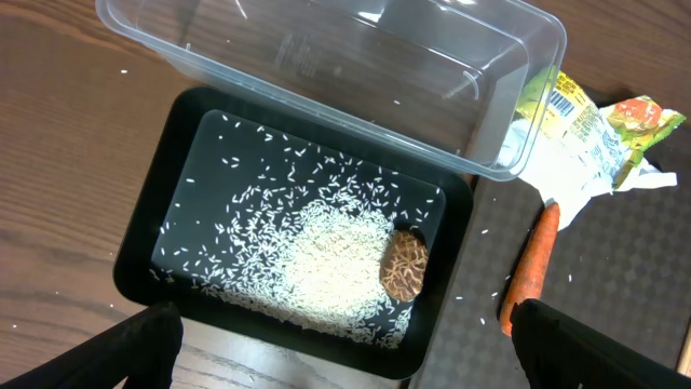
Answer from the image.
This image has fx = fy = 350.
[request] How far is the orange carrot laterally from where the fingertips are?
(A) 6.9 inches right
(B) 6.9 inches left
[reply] (A)
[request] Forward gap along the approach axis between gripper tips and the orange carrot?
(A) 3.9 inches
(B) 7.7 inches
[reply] (B)
